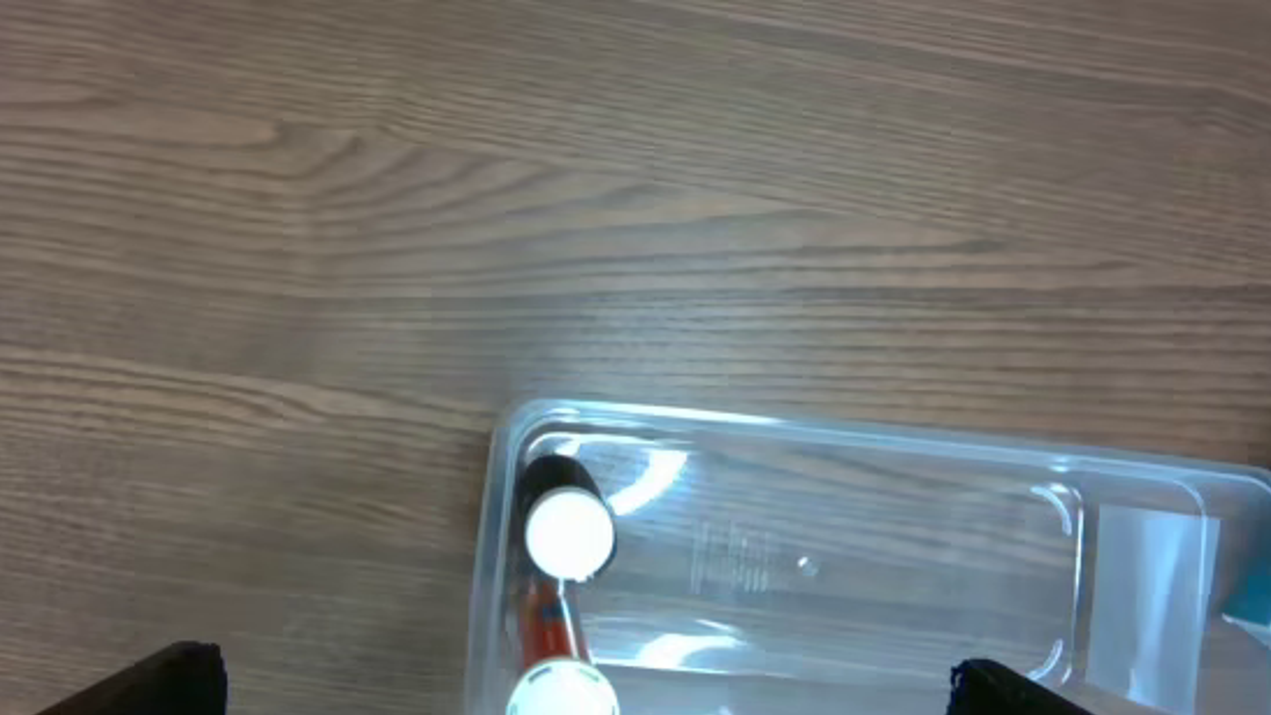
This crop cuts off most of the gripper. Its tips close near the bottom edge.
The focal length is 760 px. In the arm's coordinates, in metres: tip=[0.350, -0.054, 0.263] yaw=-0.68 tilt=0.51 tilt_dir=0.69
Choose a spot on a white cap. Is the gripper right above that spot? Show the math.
White cap: pixel (562, 704)
Spot straight below the gripper: (528, 543)
Offset right in the picture ≈ 0.005 m
Offset up in the picture ≈ -0.030 m
Picture right, in the arm's axes = (cos(yaw), sin(yaw)) = (cos(-0.68), sin(-0.68)) = (0.778, -0.629)
Picture up, in the arm's axes = (-sin(yaw), cos(yaw)) = (0.629, 0.778)
Move = offset right · picture right + offset up · picture up = 0.005 · (0.778, -0.629) + (-0.030) · (0.629, 0.778) = (-0.015, -0.026) m
New position = tip + move = (0.350, -0.054) + (-0.015, -0.026) = (0.335, -0.080) m
Distance to move = √((-0.015)² + (-0.026)²) = 0.030 m
Lined up (within 0.02 m)? 0.030 ≥ 0.02, so no
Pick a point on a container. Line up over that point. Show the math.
Container: pixel (850, 555)
Spot straight below the gripper: (528, 543)
Offset right in the picture ≈ 0.166 m
Offset up in the picture ≈ -0.020 m
Picture right, in the arm's axes = (cos(yaw), sin(yaw)) = (cos(-0.68), sin(-0.68)) = (0.778, -0.629)
Picture up, in the arm's axes = (-sin(yaw), cos(yaw)) = (0.629, 0.778)
Move = offset right · picture right + offset up · picture up = 0.166 · (0.778, -0.629) + (-0.020) · (0.629, 0.778) = (0.117, -0.120) m
New position = tip + move = (0.350, -0.054) + (0.117, -0.120) = (0.467, -0.174) m
Distance to move = √(0.117² + (-0.120)²) = 0.168 m
Lined up already (within 0.02 m)? 0.168 ≥ 0.02, so no
